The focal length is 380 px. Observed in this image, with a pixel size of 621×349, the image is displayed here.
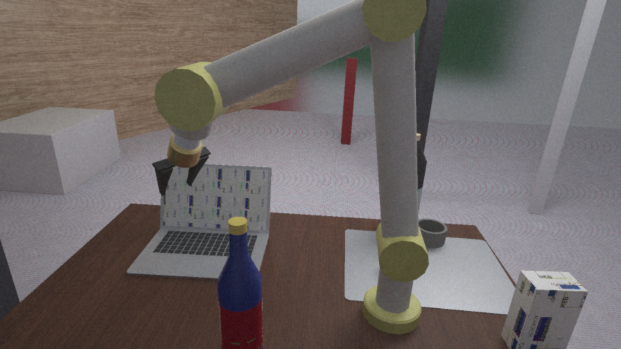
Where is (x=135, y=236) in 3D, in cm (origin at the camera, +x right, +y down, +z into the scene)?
(-51.1, 18.1, 110.9)

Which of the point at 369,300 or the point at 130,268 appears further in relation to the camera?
the point at 130,268

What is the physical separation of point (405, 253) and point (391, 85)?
1.045 feet

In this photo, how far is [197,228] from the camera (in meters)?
1.13

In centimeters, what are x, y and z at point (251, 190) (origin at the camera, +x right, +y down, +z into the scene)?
(-17.3, 4.6, 111.9)

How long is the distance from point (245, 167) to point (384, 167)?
20.87 inches

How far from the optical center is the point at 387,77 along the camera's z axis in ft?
2.07

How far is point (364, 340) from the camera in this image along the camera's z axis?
2.563ft

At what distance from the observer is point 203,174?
44.04 inches

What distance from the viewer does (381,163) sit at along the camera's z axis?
2.297 feet

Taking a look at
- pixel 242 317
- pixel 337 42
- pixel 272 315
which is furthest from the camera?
pixel 272 315

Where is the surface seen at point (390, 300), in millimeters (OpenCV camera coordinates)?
(168, 263, 795)

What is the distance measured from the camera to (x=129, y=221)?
118.8 cm

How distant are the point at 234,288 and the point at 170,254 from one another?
0.47 m

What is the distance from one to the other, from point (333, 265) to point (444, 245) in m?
0.35

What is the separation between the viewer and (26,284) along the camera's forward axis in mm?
1805

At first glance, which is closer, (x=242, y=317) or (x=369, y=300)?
(x=242, y=317)

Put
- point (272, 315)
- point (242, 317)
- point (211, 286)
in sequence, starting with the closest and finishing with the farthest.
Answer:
1. point (242, 317)
2. point (272, 315)
3. point (211, 286)

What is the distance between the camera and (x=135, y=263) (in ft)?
3.18

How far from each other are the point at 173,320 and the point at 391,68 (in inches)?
26.47

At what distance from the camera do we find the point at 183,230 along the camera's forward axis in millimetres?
1125

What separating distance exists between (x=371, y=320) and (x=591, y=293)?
1710mm

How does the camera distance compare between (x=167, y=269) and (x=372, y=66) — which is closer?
(x=372, y=66)
